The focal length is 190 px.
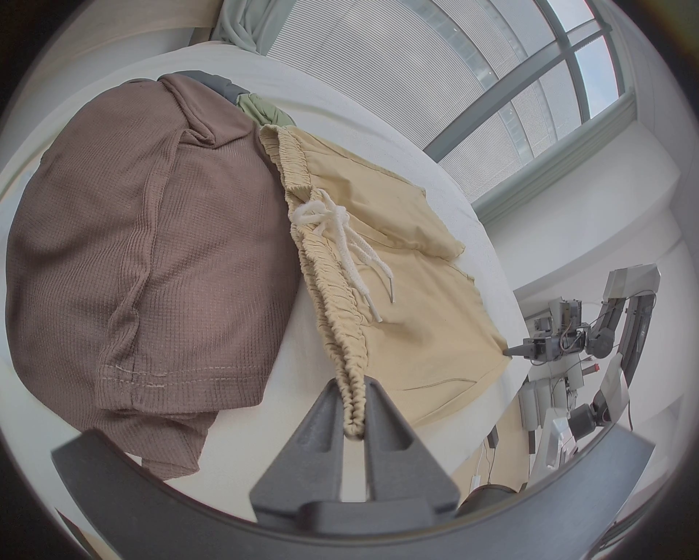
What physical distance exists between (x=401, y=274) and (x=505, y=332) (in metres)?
0.535

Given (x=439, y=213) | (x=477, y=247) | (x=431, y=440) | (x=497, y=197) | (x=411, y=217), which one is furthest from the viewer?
(x=497, y=197)

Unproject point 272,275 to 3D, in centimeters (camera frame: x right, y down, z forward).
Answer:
(-6.4, -0.4, 15.0)

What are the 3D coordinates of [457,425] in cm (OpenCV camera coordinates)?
(15.8, 21.2, 20.8)

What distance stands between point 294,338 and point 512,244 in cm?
221.7

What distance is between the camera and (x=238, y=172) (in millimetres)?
149

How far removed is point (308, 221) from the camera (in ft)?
0.413

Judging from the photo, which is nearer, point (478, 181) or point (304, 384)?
point (304, 384)

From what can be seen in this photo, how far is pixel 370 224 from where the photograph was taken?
217 millimetres

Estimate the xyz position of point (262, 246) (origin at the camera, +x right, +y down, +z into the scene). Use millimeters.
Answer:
(-74, -29, 151)

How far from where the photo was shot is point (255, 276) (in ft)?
0.459

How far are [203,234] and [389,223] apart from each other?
0.657 feet

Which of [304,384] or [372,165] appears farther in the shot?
[372,165]

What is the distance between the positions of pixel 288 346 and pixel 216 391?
6.5 centimetres

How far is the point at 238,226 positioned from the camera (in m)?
0.142

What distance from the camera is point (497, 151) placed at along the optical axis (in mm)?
1119

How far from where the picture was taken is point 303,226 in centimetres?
12.6

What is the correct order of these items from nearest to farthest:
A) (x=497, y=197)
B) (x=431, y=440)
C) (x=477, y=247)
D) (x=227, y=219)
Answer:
(x=227, y=219), (x=431, y=440), (x=477, y=247), (x=497, y=197)

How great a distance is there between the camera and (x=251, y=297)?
132 millimetres

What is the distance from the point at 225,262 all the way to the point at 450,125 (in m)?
1.700

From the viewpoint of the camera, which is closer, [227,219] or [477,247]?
[227,219]

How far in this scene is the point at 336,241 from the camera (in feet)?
0.436

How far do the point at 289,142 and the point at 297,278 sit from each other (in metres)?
0.147
